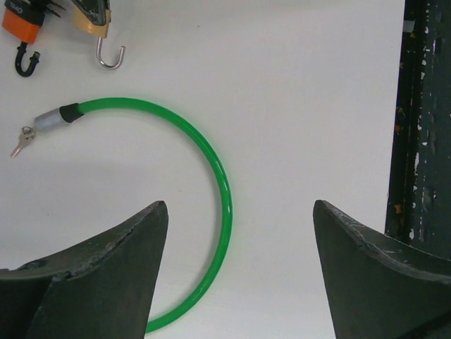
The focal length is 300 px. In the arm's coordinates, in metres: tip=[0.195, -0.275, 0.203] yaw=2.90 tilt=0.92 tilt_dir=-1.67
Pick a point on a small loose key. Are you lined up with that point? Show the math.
Small loose key: pixel (22, 142)
Where the gripper would land if lowered vertically: (275, 190)
Offset right in the image ≈ -0.331 m
Offset up in the image ≈ 0.062 m
Image right, in the arm's axes = (cos(yaw), sin(yaw)) = (cos(2.90), sin(2.90)) = (-0.971, 0.239)
Image up, in the arm's axes = (-sin(yaw), cos(yaw)) = (-0.239, -0.971)
Move = offset right * image right + offset up * image up = -0.331 * (-0.971, 0.239) + 0.062 * (-0.239, -0.971) = (0.307, -0.139) m
Target = tip + move = (0.195, -0.275) + (0.307, -0.139) = (0.502, -0.414) m
Distance to move = sqrt(0.307^2 + (-0.139)^2) = 0.337 m
Lined up (within 0.02 m)? 0.337 >= 0.02, so no
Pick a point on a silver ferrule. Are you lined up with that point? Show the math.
Silver ferrule: pixel (50, 120)
Where the gripper would land if lowered vertically: (275, 190)
Offset right in the image ≈ -0.273 m
Offset up in the image ≈ 0.085 m
Image right, in the arm's axes = (cos(yaw), sin(yaw)) = (cos(2.90), sin(2.90)) = (-0.971, 0.239)
Image up, in the arm's axes = (-sin(yaw), cos(yaw)) = (-0.239, -0.971)
Move = offset right * image right + offset up * image up = -0.273 * (-0.971, 0.239) + 0.085 * (-0.239, -0.971) = (0.245, -0.148) m
Target = tip + move = (0.195, -0.275) + (0.245, -0.148) = (0.440, -0.423) m
Distance to move = sqrt(0.245^2 + (-0.148)^2) = 0.286 m
Lined up (within 0.02 m)? 0.286 >= 0.02, so no
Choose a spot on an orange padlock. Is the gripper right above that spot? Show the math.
Orange padlock: pixel (20, 19)
Where the gripper would land if lowered vertically: (275, 190)
Offset right in the image ≈ -0.308 m
Offset up in the image ≈ 0.209 m
Image right, in the arm's axes = (cos(yaw), sin(yaw)) = (cos(2.90), sin(2.90)) = (-0.971, 0.239)
Image up, in the arm's axes = (-sin(yaw), cos(yaw)) = (-0.239, -0.971)
Move = offset right * image right + offset up * image up = -0.308 * (-0.971, 0.239) + 0.209 * (-0.239, -0.971) = (0.249, -0.277) m
Target = tip + move = (0.195, -0.275) + (0.249, -0.277) = (0.444, -0.552) m
Distance to move = sqrt(0.249^2 + (-0.277)^2) = 0.372 m
Lined up (within 0.02 m)? 0.372 >= 0.02, so no
